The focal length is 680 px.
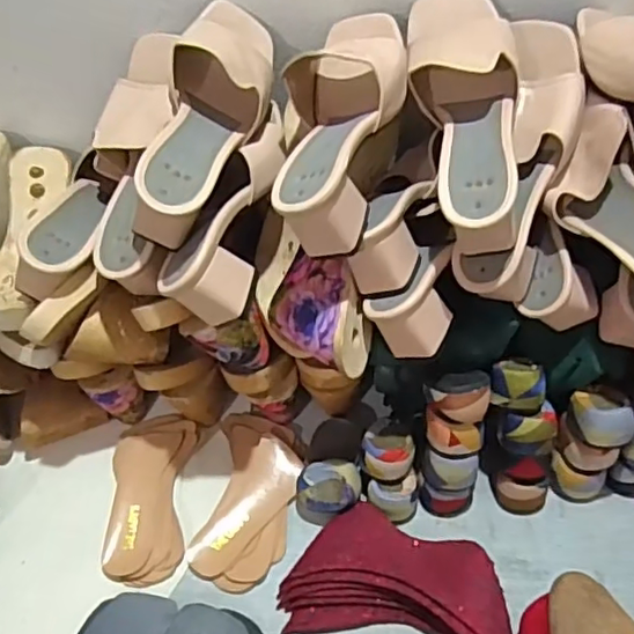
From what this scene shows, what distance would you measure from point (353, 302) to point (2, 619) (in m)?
0.440

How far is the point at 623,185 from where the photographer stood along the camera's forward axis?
571 mm

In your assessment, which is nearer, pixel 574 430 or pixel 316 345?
pixel 316 345

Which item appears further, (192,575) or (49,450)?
(49,450)

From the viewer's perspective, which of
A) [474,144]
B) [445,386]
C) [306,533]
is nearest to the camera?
[474,144]

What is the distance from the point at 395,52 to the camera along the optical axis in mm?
560

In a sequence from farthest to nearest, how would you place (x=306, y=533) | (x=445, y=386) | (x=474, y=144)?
(x=306, y=533)
(x=445, y=386)
(x=474, y=144)

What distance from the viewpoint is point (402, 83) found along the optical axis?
0.558 m

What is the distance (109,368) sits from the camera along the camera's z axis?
26.33 inches

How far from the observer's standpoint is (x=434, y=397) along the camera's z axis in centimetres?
61.9

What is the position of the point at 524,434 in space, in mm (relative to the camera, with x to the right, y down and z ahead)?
(186, 106, 616)

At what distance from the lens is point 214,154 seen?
0.547 meters

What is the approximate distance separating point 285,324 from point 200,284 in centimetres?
9.4

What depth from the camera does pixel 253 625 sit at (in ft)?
1.975

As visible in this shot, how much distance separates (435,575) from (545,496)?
16.4 centimetres

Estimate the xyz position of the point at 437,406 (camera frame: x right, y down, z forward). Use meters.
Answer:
(0.109, 0.081, 0.617)

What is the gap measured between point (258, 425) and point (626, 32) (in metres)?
0.485

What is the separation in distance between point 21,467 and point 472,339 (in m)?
0.491

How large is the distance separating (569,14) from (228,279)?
37.6 cm

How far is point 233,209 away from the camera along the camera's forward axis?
1.807 feet

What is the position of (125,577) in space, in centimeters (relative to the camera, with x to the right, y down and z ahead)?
(-18.3, 25.0, 63.0)

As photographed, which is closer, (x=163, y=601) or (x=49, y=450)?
(x=163, y=601)

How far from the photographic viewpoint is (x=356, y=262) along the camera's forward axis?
0.587m
